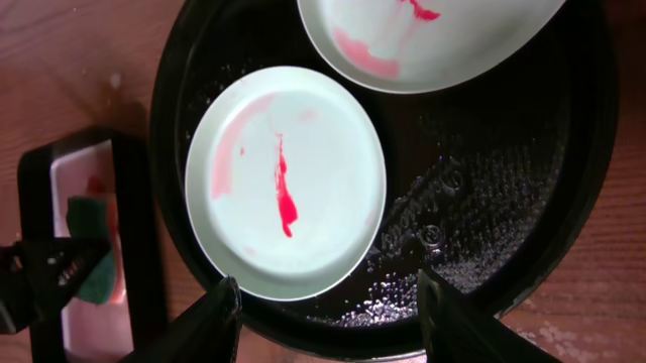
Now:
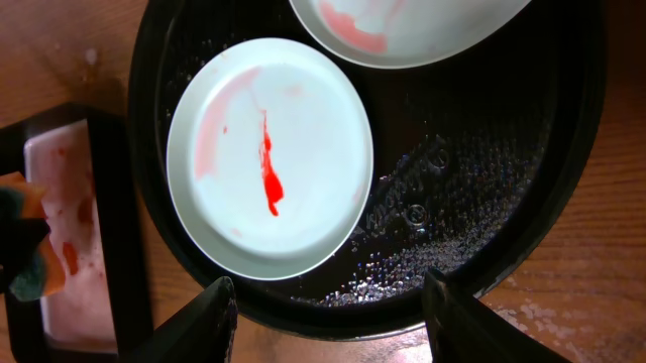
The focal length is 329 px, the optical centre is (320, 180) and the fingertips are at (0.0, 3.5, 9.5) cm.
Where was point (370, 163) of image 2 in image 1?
[383, 186]
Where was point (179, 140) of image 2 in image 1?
[197, 161]
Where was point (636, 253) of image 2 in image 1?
out of view
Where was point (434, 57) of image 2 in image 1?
[448, 82]
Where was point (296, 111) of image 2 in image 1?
[310, 135]
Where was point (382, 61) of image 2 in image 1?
[395, 85]
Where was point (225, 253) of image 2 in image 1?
[240, 272]
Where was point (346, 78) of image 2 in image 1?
[358, 103]
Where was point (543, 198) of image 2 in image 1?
[559, 219]
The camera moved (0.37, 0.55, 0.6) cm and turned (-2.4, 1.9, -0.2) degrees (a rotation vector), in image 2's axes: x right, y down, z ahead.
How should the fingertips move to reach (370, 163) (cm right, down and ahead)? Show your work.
In image 1: (383, 186)
Lens distortion: small
Without the rotation = (383, 186) rotated by (2.4, -1.9, 0.2) degrees = (372, 172)
Disparity in y = 172 − 163 = 9 px, too small to triangulate
Depth ≈ 22.8 cm
Right of the camera = (x − centre x) × depth ÷ focal length = (370 − 320) × 22.8 ÷ 329 = 3.5 cm
Down from the camera = (y − centre y) × depth ÷ focal length = (163 − 180) × 22.8 ÷ 329 = -1.2 cm
From the fingertips = (right, down, depth) − fingertips = (3.5, -1.2, 22.8) − (0.0, 3.5, 9.5) = (3.5, -4.7, 13.3) cm
Would closing now pinch that exact spot? no
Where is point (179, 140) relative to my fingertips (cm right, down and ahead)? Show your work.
In image 1: (197, 161)
Lens distortion: small
Without the rotation = (197, 161) rotated by (2.4, -1.9, 0.2) degrees = (184, 146)
Disparity in y = 146 − 140 = 6 px, too small to triangulate
Depth ≈ 28.8 cm
Right of the camera = (x − centre x) × depth ÷ focal length = (179 − 320) × 28.8 ÷ 329 = -12.3 cm
Down from the camera = (y − centre y) × depth ÷ focal length = (140 − 180) × 28.8 ÷ 329 = -3.5 cm
From the fingertips = (right, down, depth) − fingertips = (-12.3, -3.5, 28.8) − (0.0, 3.5, 9.5) = (-12.3, -7.0, 19.3) cm
Would closing now pinch that exact spot? no
